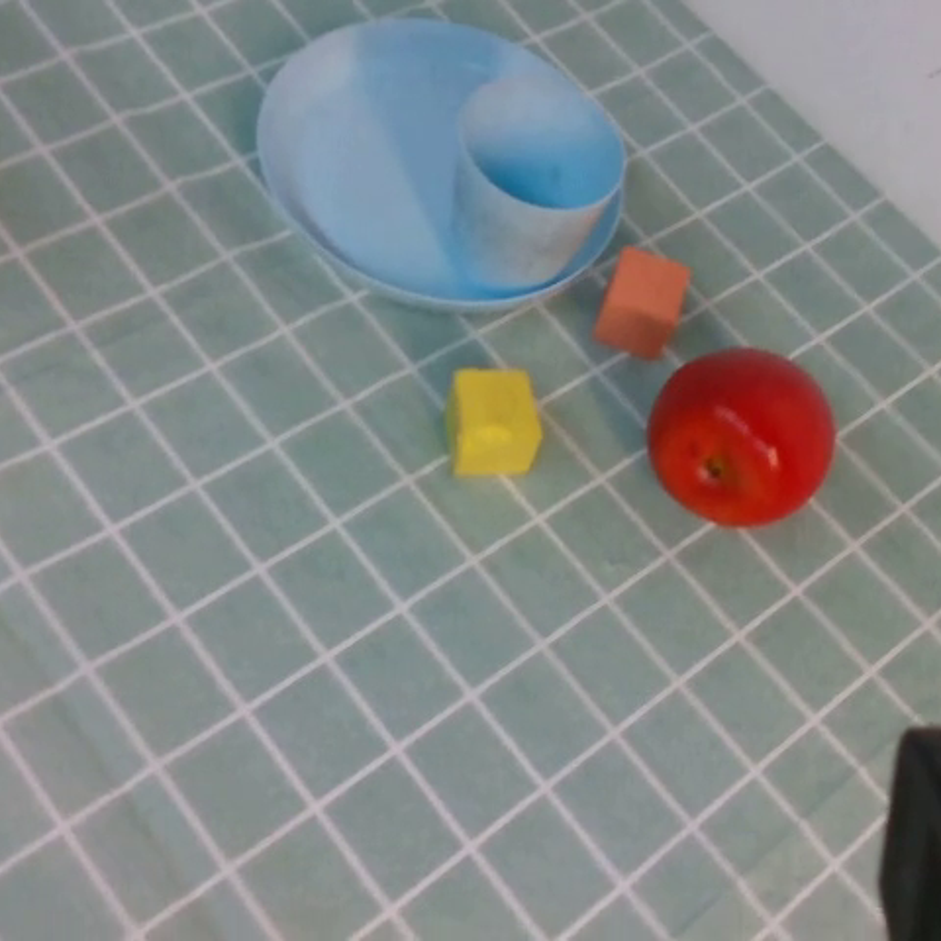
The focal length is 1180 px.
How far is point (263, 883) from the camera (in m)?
0.442
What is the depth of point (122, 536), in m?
0.493
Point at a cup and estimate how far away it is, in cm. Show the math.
Pixel: (528, 177)
Edge pixels: (532, 287), (546, 76)
Apparent size = √((546 − 532)² + (287 − 76)²) = 211 px
Physical size ≈ 10.4 cm
Distance = focal length × physical size / apparent size = 1180 × 10.4 / 211 = 58.2 cm
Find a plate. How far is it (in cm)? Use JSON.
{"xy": [351, 140], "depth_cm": 61.7}
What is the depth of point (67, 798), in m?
0.442
